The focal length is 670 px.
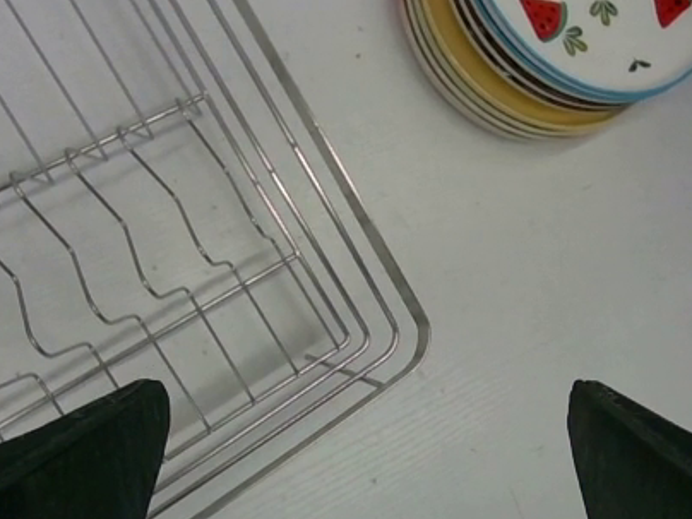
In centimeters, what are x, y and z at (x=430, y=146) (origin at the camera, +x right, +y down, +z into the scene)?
(6.0, -7.9, 47.7)

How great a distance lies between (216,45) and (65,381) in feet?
0.736

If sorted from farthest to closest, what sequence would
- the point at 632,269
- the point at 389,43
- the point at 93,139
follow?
the point at 632,269 > the point at 389,43 > the point at 93,139

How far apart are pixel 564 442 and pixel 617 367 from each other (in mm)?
75

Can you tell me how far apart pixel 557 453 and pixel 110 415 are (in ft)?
1.371

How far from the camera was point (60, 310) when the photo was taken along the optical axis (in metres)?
0.388

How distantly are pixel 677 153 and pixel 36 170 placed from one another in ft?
1.564

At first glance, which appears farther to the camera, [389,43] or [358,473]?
[389,43]

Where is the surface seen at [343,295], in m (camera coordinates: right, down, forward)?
(-0.001, 0.024, 0.441)

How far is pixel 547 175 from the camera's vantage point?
0.504m

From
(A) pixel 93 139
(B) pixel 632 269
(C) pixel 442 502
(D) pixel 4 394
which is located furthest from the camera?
(B) pixel 632 269

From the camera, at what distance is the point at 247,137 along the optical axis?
438 millimetres

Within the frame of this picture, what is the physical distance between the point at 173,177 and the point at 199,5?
11.2 cm

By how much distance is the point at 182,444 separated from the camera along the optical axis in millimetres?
396

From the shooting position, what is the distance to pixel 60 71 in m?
0.409

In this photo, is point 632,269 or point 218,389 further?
point 632,269

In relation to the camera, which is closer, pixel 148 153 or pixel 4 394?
pixel 4 394

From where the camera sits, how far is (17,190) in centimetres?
38.5

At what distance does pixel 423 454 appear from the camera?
0.442 m

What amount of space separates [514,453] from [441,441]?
0.195 ft

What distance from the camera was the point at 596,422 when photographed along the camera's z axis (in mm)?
125

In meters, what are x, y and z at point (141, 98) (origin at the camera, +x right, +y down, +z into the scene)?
(-0.122, -0.096, 0.421)

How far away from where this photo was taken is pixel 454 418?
1.484 feet
